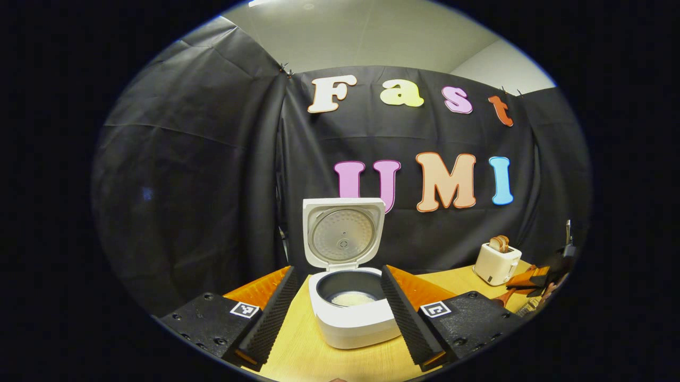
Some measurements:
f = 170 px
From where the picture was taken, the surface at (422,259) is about 740 millimetres away.
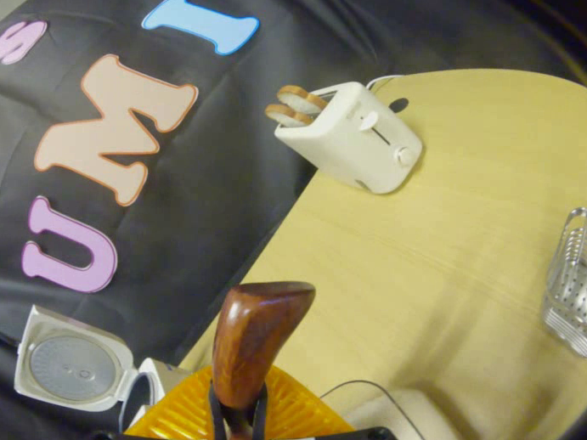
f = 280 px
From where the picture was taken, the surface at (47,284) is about 523 millimetres away.
